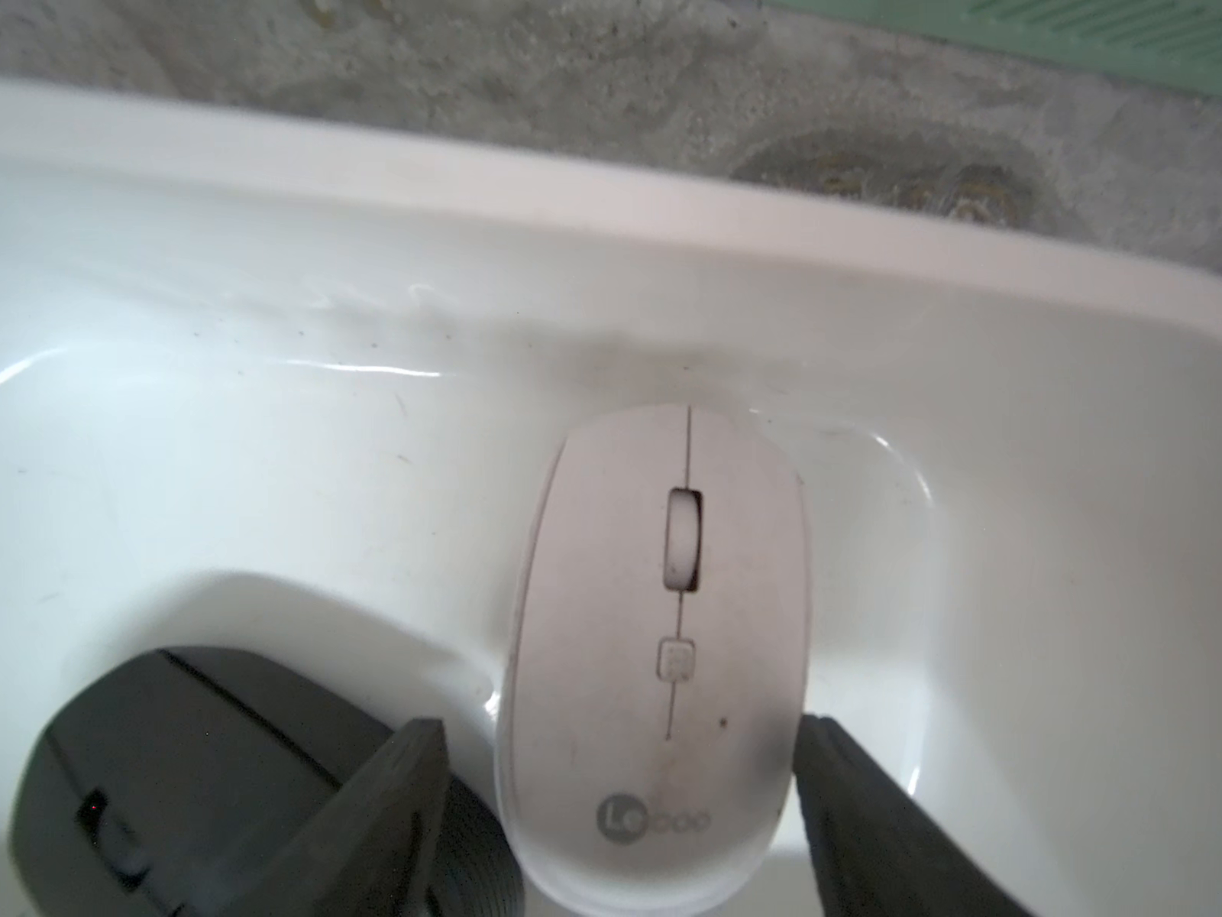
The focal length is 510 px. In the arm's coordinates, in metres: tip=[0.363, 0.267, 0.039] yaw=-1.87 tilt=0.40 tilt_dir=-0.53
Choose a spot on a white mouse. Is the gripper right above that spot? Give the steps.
White mouse: pixel (657, 670)
Spot straight below the gripper: (628, 744)
Offset right in the image: about 0.004 m
Offset up in the image: about 0.019 m
Image right, in the arm's axes = (cos(yaw), sin(yaw)) = (cos(-1.87), sin(-1.87)) = (-0.295, -0.956)
Image up, in the arm's axes = (-sin(yaw), cos(yaw)) = (0.956, -0.295)
Move = offset right * image right + offset up * image up = 0.004 * (-0.295, -0.956) + 0.019 * (0.956, -0.295) = (0.017, -0.009) m
New position = tip + move = (0.363, 0.267) + (0.017, -0.009) = (0.380, 0.258) m
Distance to move = sqrt(0.017^2 + (-0.009)^2) = 0.019 m
Lined up (within 0.02 m)? 0.019 < 0.02, so yes
